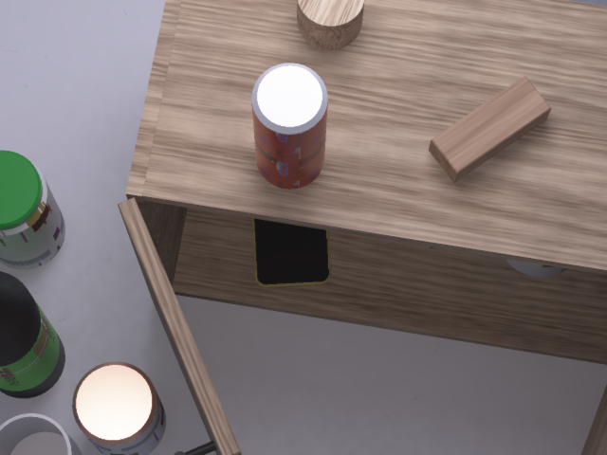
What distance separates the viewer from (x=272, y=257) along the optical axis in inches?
59.23

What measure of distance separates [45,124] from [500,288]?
1.556 feet

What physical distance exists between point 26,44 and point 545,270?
1.851ft

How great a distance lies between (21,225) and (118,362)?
0.492 ft

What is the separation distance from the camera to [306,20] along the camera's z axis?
3.976ft

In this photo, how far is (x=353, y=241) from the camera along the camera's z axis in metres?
1.518

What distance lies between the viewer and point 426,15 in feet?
4.125

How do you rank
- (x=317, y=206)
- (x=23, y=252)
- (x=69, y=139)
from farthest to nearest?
1. (x=69, y=139)
2. (x=23, y=252)
3. (x=317, y=206)

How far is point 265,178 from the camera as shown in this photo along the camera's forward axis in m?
1.212

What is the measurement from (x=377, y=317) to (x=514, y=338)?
0.131 m

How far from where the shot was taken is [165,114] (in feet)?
4.044

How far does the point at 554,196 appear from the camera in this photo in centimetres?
121.5

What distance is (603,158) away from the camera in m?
1.224

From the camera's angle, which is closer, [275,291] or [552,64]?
[552,64]

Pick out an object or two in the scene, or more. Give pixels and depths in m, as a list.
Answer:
- can (289,125): 1.088 m

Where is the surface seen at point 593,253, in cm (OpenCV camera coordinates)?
(22.1, 2.0, 120.3)

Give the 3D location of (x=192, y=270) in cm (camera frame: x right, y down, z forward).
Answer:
(-10.7, 4.1, 150.9)
